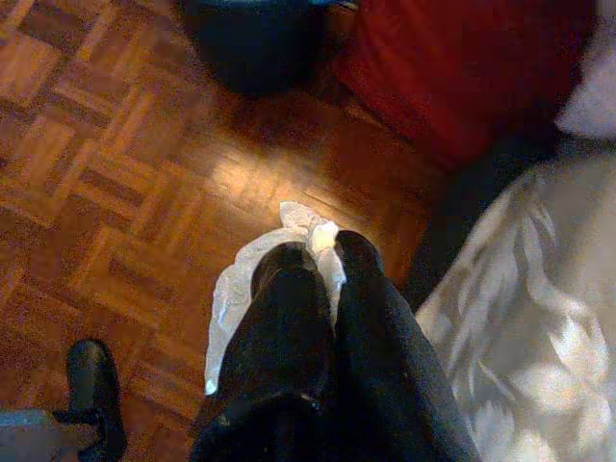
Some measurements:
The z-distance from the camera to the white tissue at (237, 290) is 10.2 cm.
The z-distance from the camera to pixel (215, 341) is 9.9 cm.
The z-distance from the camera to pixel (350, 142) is 72.3 cm.
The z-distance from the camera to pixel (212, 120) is 71.9 cm.
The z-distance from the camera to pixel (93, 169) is 70.6 cm.
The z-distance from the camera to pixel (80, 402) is 61.6 cm.
